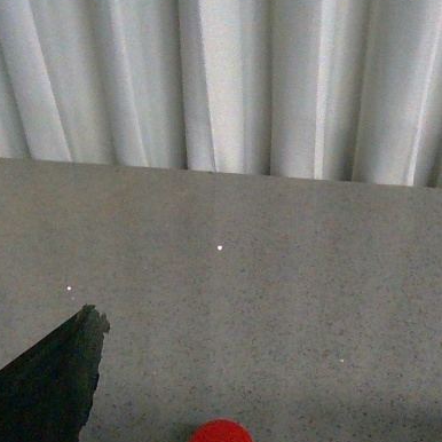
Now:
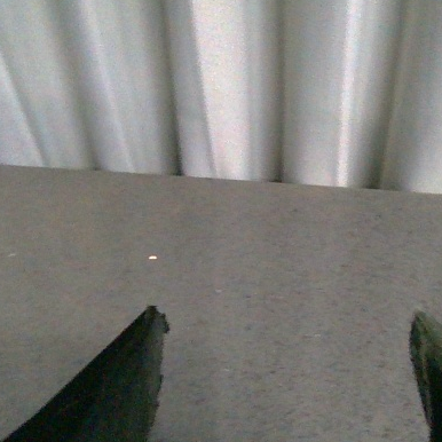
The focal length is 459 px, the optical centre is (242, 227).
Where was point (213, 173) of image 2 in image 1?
[213, 167]
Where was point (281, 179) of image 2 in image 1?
[269, 173]
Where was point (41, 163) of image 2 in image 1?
[70, 158]
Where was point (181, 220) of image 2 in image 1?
[187, 199]
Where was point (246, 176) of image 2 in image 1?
[240, 170]
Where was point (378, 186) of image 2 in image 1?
[349, 178]
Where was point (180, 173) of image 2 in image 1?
[186, 167]
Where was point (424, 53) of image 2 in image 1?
[380, 68]
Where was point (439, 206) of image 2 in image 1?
[397, 192]
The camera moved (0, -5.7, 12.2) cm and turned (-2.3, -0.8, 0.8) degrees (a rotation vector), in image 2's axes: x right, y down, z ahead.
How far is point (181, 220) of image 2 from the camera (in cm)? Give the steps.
In image 1: (187, 199)
Lens distortion: small
Corrected for the turn = (187, 199) rotated by (2.3, 0.8, -0.8) degrees = (193, 181)
Disparity in y = 181 - 220 = -39 px
Pixels from centre = 181 - 227 = -46 px
Depth = (focal length · move down - pixels from centre · move ahead) / disparity = (459 · (-5.7) - (-46) · 12.2) / (-39) = (-2616.3 - (-561.2)) / (-39) = -2055.1 / (-39) = 52.7 cm
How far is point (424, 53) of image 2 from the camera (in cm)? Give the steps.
In image 1: (380, 68)
Lens distortion: small
Corrected for the turn = (380, 68) rotated by (2.3, 0.8, -0.8) degrees = (387, 44)
Disparity in x = 387 - 424 = -37 px
Pixels from centre = 387 - 242 = 145 px
Depth = (focal length · move right - pixels from centre · move ahead) / disparity = (459 · 0 - 145 · 12.2) / (-37) = (0 - 1769) / (-37) = -1769 / (-37) = 47.8 cm
